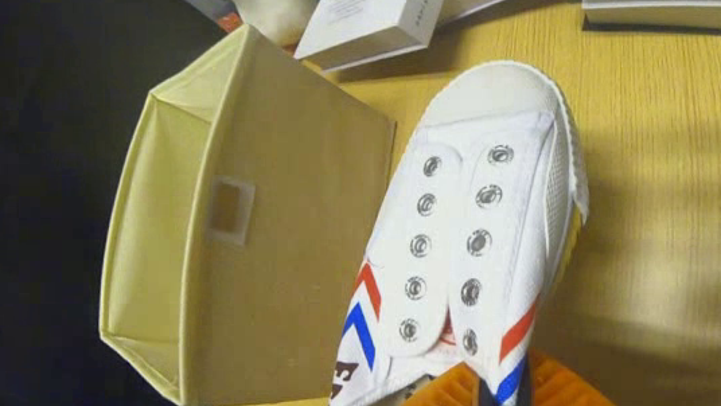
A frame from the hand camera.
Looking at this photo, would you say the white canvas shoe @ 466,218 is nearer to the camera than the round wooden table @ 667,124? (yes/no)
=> yes
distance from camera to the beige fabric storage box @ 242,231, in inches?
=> It's about 10.6 in away.
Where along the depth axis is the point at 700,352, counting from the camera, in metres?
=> Roughly 0.184 m from the viewpoint.
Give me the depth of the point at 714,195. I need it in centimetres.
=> Around 20.1 cm.
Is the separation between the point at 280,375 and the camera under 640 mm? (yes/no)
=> yes
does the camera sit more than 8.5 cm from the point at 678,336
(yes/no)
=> yes
